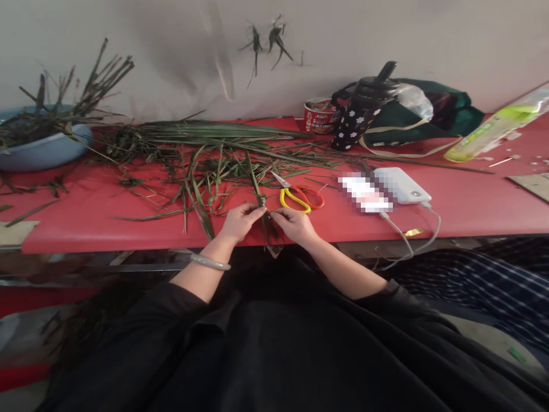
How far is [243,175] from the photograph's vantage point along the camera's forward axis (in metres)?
0.491

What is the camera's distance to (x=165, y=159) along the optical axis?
53.2cm

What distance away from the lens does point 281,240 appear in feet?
1.265

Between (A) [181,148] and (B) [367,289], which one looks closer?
(B) [367,289]

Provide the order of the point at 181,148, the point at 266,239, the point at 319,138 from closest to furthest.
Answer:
the point at 266,239 < the point at 181,148 < the point at 319,138

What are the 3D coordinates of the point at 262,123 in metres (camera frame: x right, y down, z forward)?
(-0.050, -0.428, 0.697)

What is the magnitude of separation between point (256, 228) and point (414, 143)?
2.185ft

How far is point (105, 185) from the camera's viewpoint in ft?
1.457

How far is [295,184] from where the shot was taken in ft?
1.595

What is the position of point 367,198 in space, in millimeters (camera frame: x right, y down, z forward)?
(236, -25, 493)

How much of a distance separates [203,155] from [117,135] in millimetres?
281

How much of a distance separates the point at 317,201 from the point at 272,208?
112 millimetres

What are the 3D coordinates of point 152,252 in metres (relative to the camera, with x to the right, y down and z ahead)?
(-0.724, 0.366, 1.003)

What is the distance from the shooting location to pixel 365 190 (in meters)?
0.491

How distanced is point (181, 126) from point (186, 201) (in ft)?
1.347

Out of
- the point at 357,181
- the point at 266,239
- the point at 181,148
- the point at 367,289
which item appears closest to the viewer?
the point at 367,289

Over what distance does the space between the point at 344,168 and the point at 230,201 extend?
1.180ft

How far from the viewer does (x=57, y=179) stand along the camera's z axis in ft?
1.513

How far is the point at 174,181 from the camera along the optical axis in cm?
47.0

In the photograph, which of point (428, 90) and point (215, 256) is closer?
point (215, 256)

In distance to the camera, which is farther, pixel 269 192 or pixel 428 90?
pixel 428 90

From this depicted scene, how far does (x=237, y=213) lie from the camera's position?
343 mm

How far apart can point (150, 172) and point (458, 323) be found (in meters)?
1.431
